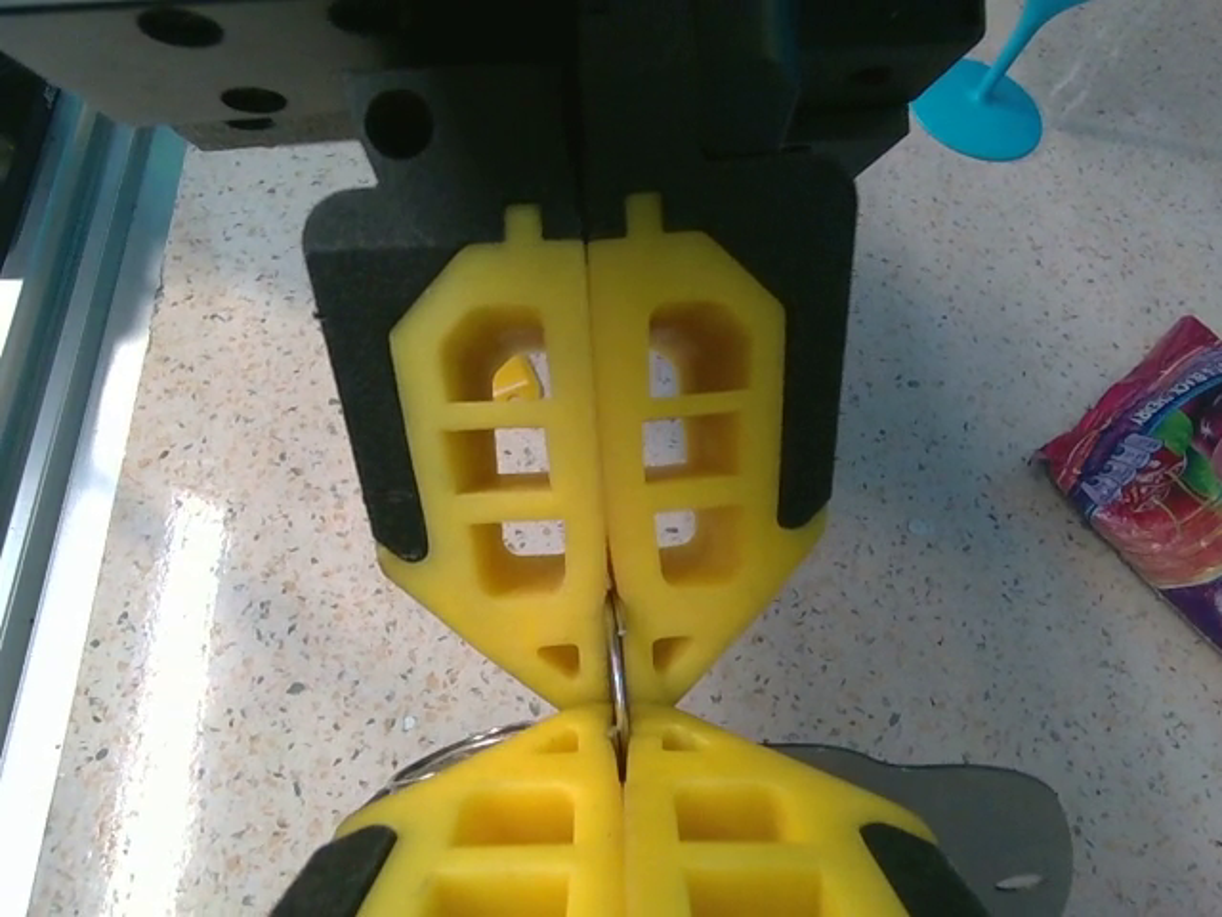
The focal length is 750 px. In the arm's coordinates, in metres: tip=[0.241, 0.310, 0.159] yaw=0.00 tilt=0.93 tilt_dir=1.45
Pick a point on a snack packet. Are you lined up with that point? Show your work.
Snack packet: at (1138, 463)
Going straight down, the gripper lands at: (542, 799)
Error right in the image ≈ 0.213 m
Error up in the image ≈ 0.113 m
Image right, in the arm's axes = (cos(yaw), sin(yaw)) = (cos(0.00), sin(0.00)) = (1.000, 0.000)
Image up, in the arm's axes = (-sin(yaw), cos(yaw)) = (0.000, 1.000)
Move = error right · image right + error up · image up = 0.213 · (1.000, 0.000) + 0.113 · (0.000, 1.000) = (0.213, 0.113) m
New position = tip + move = (0.241, 0.310) + (0.213, 0.113) = (0.454, 0.423) m
Distance to move = √(0.213² + 0.113²) = 0.241 m
Lined up (within 0.02 m)? 0.241 ≥ 0.02, so no
